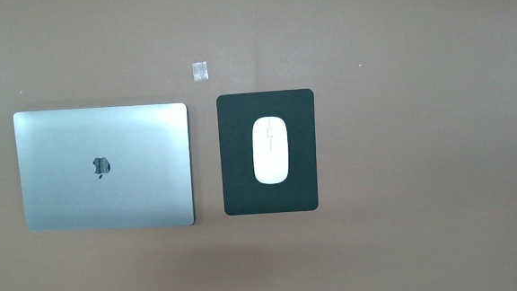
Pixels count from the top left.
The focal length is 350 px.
Prompt: If the column index for the silver laptop at (100, 168) were accidentally copied from the white mouse at (268, 130), would it be too large or too small, with columns numbered left to right?
[a] too small
[b] too large
Response: [b] too large

Prompt: Pick true or false: the silver laptop at (100, 168) would be the longer one if set beside the white mouse at (268, 130).
[a] true
[b] false
Response: [a] true

Prompt: After rotating the image 360 degrees, is the silver laptop at (100, 168) on the right or left of the white mouse at (268, 130)?
[a] right
[b] left
Response: [b] left

